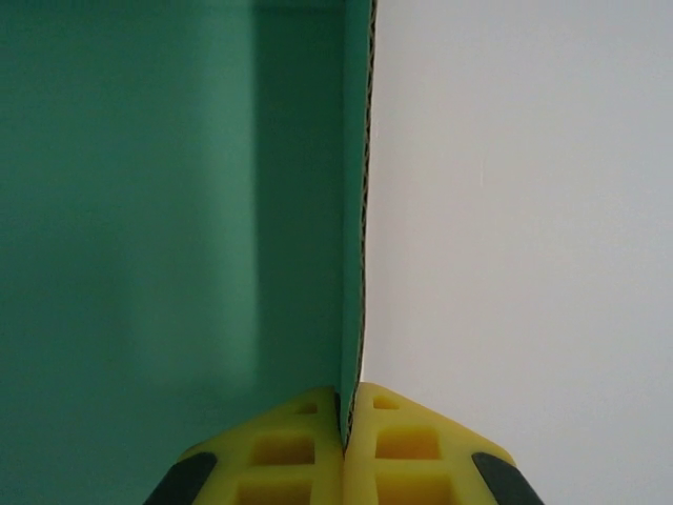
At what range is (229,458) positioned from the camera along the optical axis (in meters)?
0.063

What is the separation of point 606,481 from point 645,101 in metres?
0.364

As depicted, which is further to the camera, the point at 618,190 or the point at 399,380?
the point at 399,380

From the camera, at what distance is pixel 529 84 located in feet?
1.205

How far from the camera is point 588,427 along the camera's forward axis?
407 mm

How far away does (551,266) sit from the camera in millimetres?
390

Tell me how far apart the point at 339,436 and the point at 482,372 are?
407 mm

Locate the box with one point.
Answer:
[159, 210]

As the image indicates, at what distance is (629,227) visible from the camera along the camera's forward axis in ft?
1.186

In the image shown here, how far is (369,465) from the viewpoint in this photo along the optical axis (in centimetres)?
6.1

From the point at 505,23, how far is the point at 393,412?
1.302 feet

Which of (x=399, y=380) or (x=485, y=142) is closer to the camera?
(x=485, y=142)

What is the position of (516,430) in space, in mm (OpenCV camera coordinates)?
(189, 190, 433)

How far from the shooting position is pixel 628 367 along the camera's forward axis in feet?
1.258

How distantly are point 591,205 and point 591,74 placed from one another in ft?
0.371

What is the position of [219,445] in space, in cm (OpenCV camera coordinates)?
(-2.0, 3.2, 6.7)

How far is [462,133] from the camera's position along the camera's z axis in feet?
1.297
